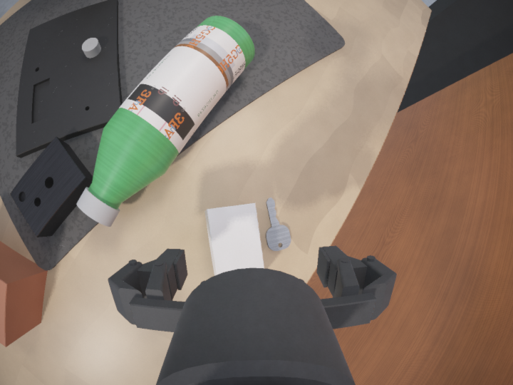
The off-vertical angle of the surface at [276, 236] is 90°.
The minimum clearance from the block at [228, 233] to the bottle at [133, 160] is 4 cm.
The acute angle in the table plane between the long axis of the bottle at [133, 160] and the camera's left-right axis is 59°.
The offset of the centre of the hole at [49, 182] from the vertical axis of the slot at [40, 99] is 9 cm.
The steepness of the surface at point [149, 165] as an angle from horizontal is 55°.
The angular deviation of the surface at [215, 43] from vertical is 81°.
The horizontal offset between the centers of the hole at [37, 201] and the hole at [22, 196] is 2 cm.
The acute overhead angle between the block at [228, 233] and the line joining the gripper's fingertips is 83°.
